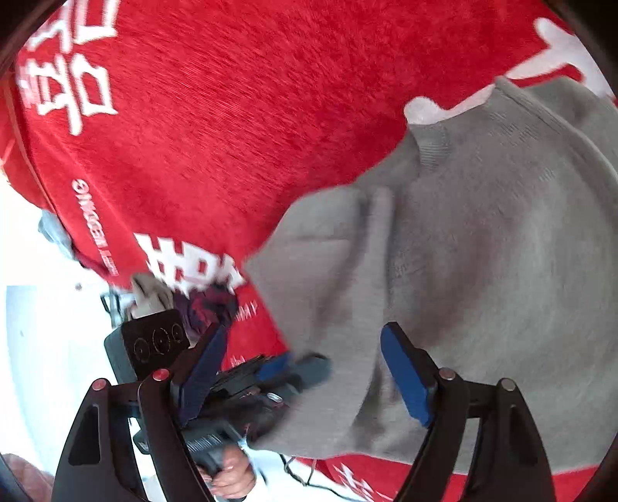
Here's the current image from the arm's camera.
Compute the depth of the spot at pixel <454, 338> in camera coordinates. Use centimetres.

15.1 centimetres

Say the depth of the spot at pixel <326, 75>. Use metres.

0.162 metres

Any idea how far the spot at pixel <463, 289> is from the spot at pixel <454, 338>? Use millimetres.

39 millimetres

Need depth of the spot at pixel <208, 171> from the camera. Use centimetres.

26.9 centimetres

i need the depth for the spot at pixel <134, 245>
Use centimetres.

48.6 centimetres

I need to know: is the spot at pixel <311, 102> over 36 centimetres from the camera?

no

